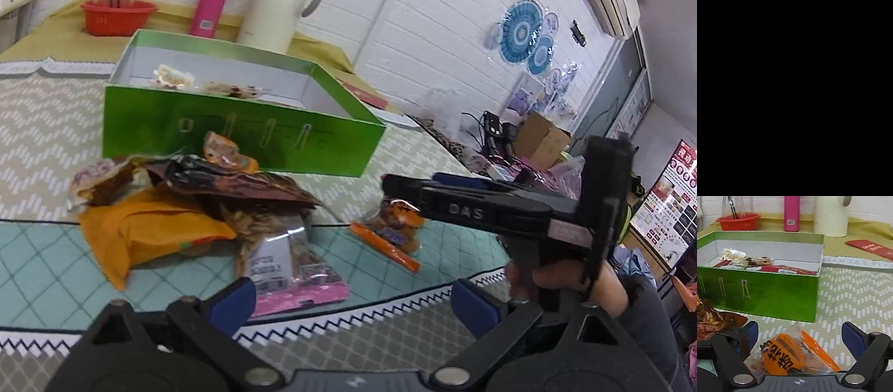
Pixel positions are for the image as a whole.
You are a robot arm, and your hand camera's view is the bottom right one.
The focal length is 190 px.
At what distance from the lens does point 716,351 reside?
0.08 m

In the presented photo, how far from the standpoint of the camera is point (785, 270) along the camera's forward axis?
0.31 metres

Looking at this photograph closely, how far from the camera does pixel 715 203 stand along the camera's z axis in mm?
794

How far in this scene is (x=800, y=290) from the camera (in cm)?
22.9

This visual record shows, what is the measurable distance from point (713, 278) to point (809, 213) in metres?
0.61

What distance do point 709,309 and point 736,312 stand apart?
4.2cm

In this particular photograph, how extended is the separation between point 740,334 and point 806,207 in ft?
2.42

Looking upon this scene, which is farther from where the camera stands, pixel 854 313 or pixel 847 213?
pixel 847 213

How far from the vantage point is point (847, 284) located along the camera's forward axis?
1.131ft

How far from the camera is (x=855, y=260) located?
0.45 m

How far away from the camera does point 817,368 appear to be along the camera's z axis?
0.514ft

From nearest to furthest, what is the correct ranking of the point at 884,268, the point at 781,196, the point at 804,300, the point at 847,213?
the point at 804,300 < the point at 884,268 < the point at 847,213 < the point at 781,196

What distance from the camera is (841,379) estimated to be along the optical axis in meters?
0.06

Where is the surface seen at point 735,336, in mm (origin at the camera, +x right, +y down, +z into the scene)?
(-34, 25, 104)

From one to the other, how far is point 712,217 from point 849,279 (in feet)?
2.58

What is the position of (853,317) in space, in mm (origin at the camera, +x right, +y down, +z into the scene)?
(83, 35, 260)

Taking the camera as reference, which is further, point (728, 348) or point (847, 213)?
point (847, 213)
